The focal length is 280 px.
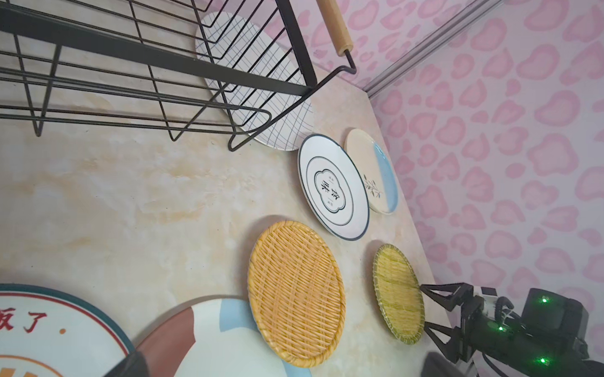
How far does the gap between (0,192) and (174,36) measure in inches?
11.54

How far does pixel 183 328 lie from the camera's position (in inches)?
10.21

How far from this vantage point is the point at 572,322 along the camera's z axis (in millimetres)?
429

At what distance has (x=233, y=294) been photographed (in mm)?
316

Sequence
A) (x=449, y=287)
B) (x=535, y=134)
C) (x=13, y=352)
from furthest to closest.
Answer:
(x=535, y=134) → (x=449, y=287) → (x=13, y=352)

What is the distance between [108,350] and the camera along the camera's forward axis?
201 millimetres

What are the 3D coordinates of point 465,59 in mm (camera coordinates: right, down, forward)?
(421, -310, 790)

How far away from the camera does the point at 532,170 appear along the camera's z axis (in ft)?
2.28

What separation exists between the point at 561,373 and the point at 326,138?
479 mm

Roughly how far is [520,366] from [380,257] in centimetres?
24.8

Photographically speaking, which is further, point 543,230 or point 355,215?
point 543,230

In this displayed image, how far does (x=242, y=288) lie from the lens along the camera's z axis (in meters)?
0.33

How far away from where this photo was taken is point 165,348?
9.52 inches

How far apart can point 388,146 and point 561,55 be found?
0.41 m

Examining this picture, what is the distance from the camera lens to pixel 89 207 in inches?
9.68

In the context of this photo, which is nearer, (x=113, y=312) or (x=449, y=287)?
(x=113, y=312)

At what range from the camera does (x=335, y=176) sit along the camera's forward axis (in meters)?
0.58

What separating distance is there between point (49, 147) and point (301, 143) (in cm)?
36.2

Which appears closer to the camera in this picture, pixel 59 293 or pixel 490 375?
pixel 59 293

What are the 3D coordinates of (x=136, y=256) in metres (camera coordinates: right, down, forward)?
(-0.162, 0.062, 0.260)

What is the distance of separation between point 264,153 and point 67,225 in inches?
10.81

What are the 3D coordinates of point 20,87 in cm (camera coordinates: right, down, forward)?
(-25.8, -8.6, 24.4)

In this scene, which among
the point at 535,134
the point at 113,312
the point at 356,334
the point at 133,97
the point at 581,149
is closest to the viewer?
the point at 113,312
